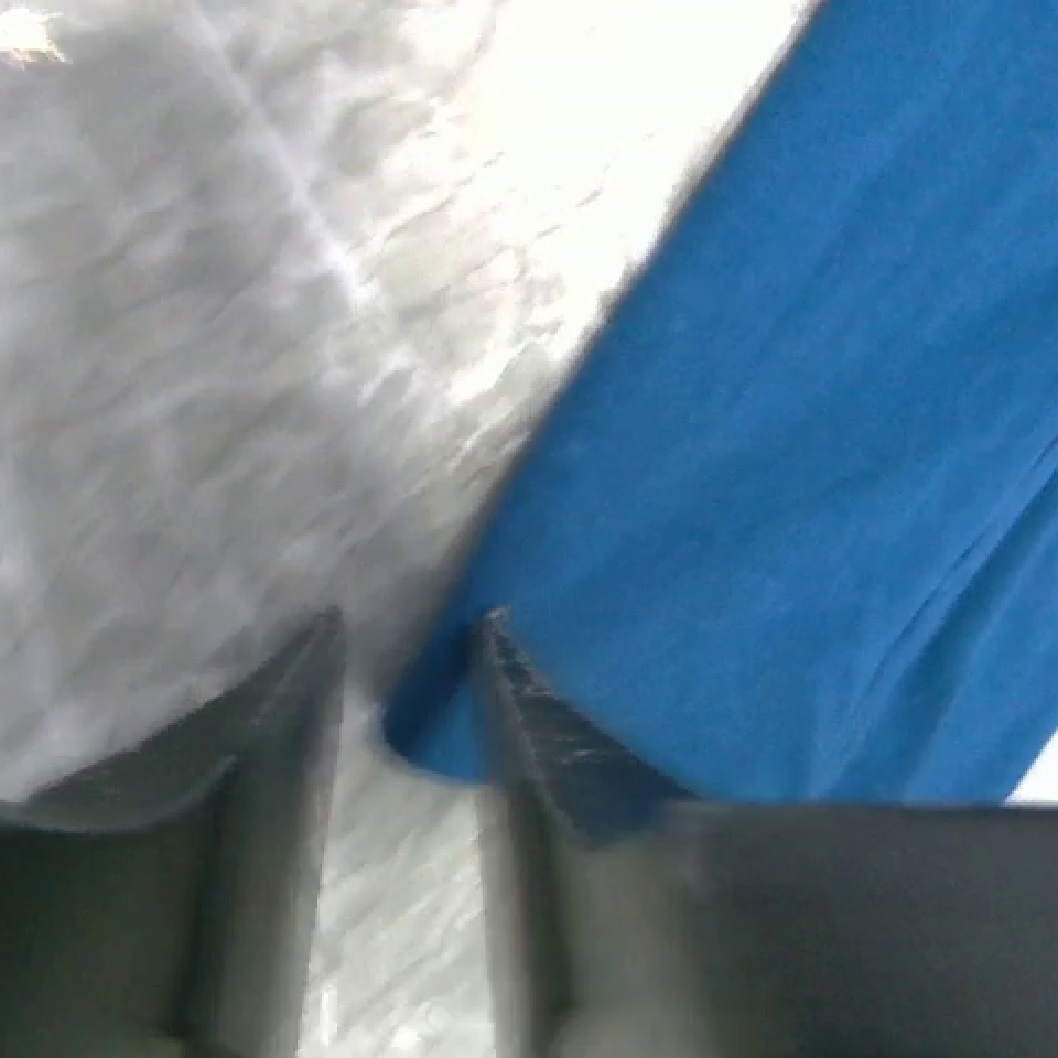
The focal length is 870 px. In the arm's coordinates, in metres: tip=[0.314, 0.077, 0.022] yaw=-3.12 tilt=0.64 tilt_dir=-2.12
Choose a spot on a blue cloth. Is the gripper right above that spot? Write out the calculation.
Blue cloth: at (818, 538)
Going straight down, the gripper lands at: (386, 611)
Error right in the picture ≈ 0.095 m
Error up in the picture ≈ 0.005 m
Picture right, in the arm's axes = (cos(yaw), sin(yaw)) = (cos(-3.12), sin(-3.12)) = (-1.000, -0.022)
Picture up, in the arm's axes = (-sin(yaw), cos(yaw)) = (0.022, -1.000)
Move = error right × picture right + error up × picture up = 0.095 × (-1.000, -0.022) + 0.005 × (0.022, -1.000) = (-0.095, -0.007) m
Goal = tip + move = (0.314, 0.077) + (-0.095, -0.007) = (0.219, 0.070) m
Length of the move = √((-0.095)² + (-0.007)²) = 0.095 m
Lined up (within 0.02 m)? 0.095 ≥ 0.02, so no
